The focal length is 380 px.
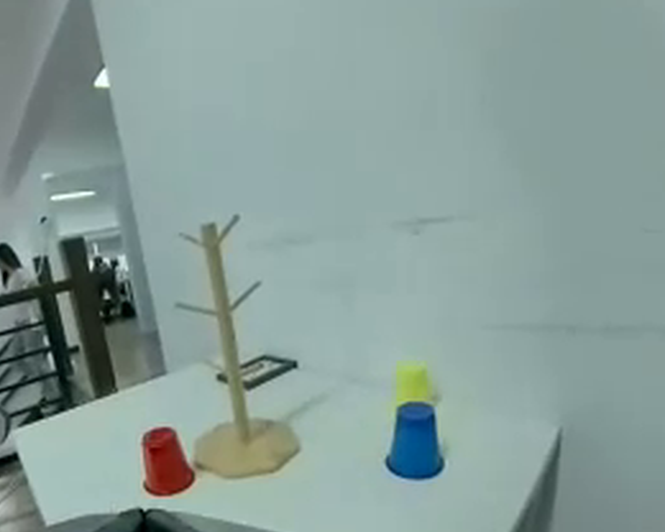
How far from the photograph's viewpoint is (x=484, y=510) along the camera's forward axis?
1.329ft

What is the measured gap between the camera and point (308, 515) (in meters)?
0.401

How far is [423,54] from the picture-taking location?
0.600 metres

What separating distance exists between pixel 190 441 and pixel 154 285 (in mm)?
838

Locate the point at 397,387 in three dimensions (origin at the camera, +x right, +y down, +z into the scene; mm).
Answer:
(109, 186, 627)

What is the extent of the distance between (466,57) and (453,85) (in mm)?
43

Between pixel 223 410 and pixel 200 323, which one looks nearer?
pixel 223 410

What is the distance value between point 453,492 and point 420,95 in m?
0.538

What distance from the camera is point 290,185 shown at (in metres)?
0.812

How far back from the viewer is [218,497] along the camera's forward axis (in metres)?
0.427

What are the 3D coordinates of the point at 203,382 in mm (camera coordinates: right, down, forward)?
(-284, 269, 834)

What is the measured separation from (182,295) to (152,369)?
2.706m

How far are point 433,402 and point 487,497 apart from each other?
0.798ft

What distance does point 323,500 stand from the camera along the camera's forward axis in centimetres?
43.1

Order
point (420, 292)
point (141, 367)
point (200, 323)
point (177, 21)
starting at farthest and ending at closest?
point (141, 367)
point (200, 323)
point (177, 21)
point (420, 292)

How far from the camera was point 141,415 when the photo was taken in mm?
661

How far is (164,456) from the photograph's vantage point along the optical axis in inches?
16.64

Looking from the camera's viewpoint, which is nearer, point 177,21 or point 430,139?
point 430,139

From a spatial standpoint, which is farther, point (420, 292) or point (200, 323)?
point (200, 323)

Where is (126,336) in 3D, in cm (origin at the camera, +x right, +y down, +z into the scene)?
(-270.6, 92.7, 462.0)

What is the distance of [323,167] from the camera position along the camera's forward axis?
75.5 cm

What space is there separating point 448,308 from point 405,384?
139mm

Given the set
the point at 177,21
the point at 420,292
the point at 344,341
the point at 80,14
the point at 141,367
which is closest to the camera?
the point at 420,292
